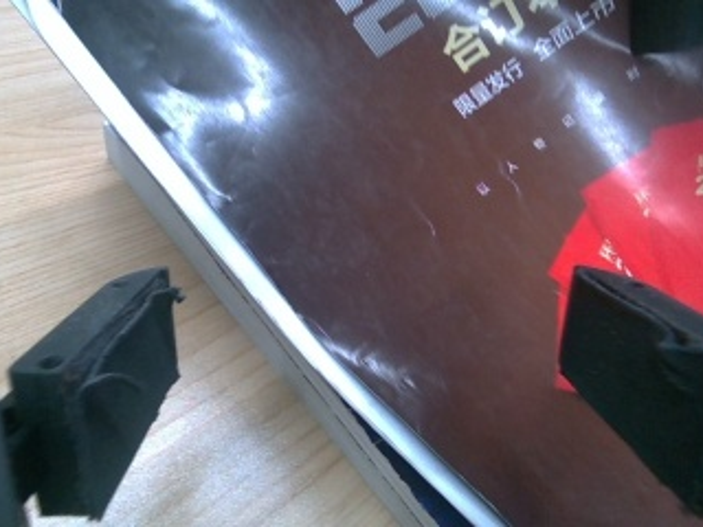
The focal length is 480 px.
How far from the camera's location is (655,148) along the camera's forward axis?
0.163 meters

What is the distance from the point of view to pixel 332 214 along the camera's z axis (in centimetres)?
14.2

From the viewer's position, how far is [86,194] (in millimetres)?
176

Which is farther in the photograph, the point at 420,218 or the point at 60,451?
the point at 420,218

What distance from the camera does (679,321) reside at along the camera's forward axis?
7.3 centimetres

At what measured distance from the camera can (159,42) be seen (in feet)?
0.429

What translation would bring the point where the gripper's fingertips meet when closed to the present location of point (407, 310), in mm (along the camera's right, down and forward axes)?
(15, 6, 29)

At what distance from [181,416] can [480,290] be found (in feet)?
0.315

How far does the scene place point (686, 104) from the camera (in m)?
0.164

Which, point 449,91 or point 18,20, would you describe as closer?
point 449,91

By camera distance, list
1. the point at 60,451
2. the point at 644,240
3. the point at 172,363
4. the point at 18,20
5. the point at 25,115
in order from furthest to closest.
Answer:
the point at 18,20
the point at 25,115
the point at 644,240
the point at 172,363
the point at 60,451

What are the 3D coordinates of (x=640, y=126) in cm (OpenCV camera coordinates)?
(9.4, -4.5, 16.2)

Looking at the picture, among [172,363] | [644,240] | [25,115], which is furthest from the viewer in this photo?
[25,115]

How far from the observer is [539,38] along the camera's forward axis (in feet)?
0.505

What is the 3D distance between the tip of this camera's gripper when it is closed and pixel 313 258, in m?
0.031

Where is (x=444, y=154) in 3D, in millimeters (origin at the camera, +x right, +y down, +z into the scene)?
(29, -34, 150)

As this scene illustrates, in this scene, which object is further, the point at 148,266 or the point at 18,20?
the point at 18,20

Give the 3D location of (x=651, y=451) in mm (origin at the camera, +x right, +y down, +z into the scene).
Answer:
(45, 28, 75)

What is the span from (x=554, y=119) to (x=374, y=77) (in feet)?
0.196

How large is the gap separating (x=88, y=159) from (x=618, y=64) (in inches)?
7.72

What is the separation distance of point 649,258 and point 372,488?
114 millimetres

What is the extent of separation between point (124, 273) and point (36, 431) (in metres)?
0.109

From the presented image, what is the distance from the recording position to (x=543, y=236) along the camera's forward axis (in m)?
0.154

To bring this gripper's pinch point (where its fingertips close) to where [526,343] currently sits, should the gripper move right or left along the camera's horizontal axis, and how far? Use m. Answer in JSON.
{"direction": "right", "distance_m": 0.050}

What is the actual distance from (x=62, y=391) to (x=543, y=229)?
0.139 metres

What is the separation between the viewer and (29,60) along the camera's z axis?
21.7 centimetres

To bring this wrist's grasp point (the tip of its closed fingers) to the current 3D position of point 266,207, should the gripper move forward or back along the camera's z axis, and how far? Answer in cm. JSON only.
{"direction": "forward", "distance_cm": 2.4}
